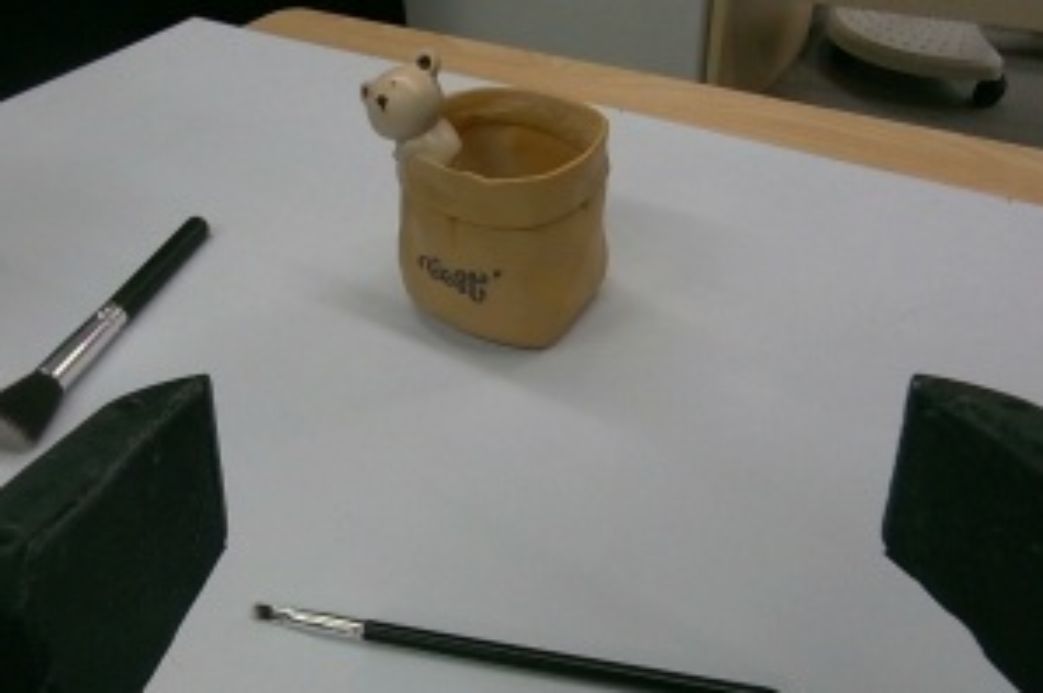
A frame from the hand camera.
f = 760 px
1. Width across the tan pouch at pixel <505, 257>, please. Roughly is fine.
3 inches.
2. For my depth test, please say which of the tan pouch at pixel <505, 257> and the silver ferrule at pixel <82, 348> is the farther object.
The silver ferrule.
